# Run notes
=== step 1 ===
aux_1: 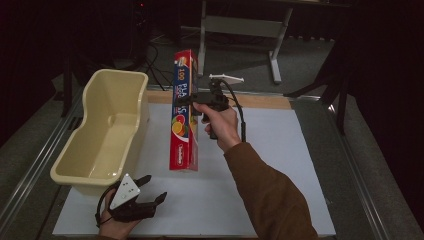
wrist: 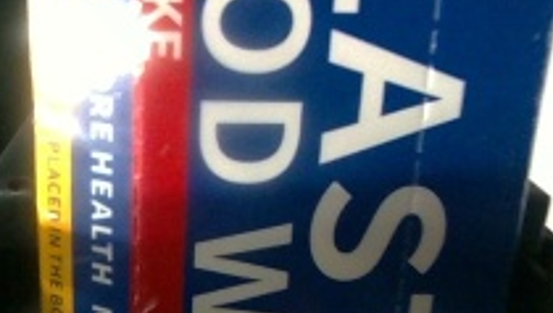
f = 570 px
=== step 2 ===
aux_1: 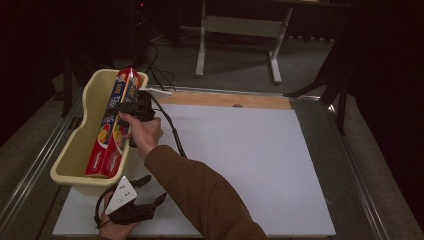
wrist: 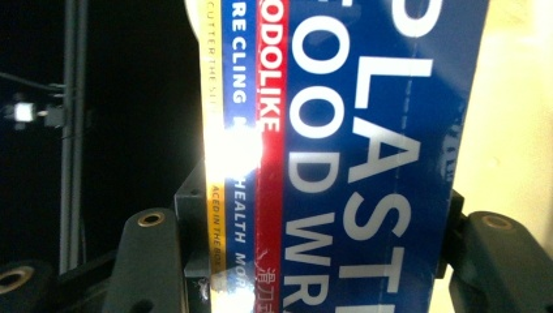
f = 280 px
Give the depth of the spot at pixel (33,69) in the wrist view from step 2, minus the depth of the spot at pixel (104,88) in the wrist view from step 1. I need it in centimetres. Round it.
61 cm
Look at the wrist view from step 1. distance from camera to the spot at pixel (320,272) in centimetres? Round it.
Approximately 8 cm
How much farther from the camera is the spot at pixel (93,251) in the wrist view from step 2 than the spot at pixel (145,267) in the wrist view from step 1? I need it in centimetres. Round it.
72 cm
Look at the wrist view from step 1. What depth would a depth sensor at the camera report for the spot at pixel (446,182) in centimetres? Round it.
Approximately 7 cm
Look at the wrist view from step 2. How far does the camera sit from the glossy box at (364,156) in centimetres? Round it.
Approximately 7 cm
